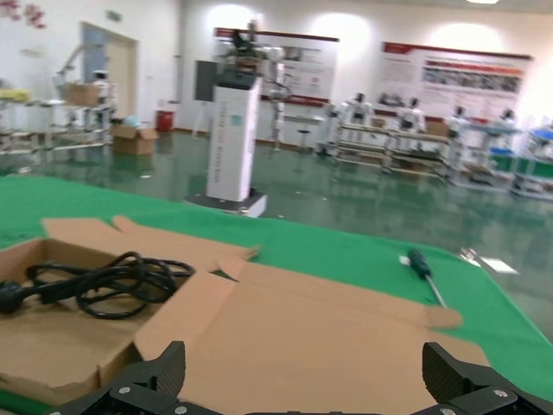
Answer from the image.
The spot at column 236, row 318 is 2 inches above the table.
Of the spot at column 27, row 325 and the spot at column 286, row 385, the spot at column 286, row 385 is higher.
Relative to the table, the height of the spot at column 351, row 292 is 2 inches.
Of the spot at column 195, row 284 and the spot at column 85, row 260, the spot at column 85, row 260 is lower.
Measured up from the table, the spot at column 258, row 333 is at 2 inches.
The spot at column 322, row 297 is 2 inches above the table.
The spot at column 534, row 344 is 0 inches above the table.
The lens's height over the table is 10 inches.
